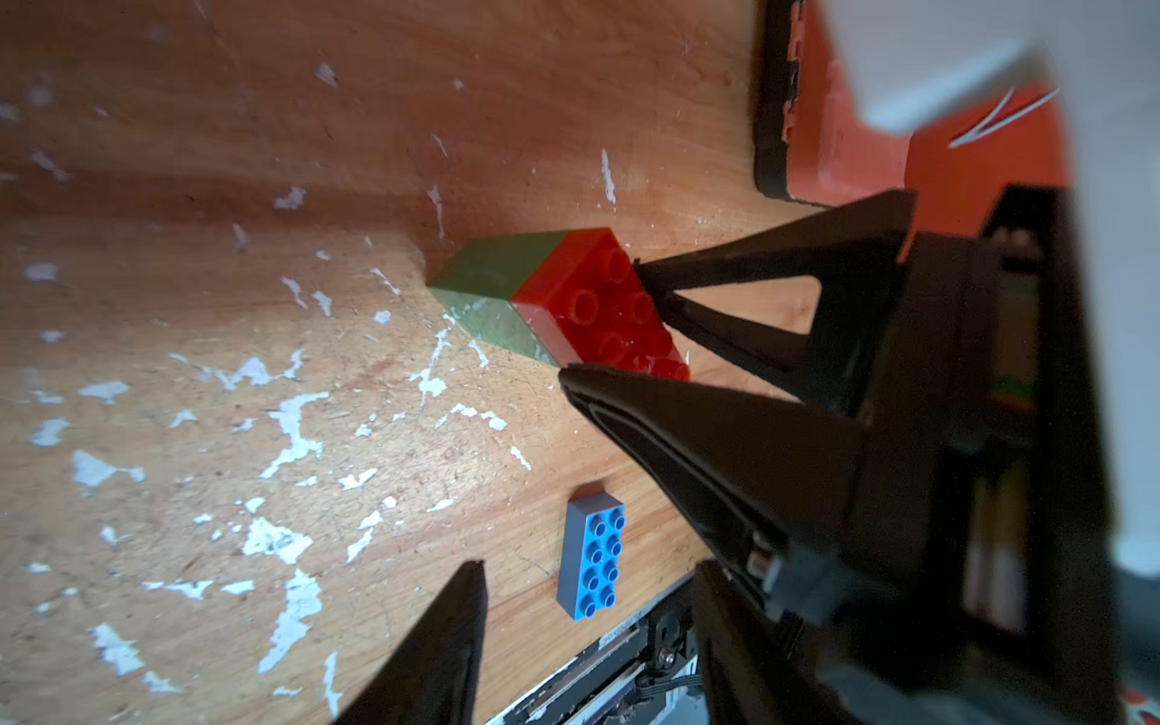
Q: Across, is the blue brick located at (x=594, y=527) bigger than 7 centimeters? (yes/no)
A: no
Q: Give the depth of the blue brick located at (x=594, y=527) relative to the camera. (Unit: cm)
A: roughly 23.7 centimeters
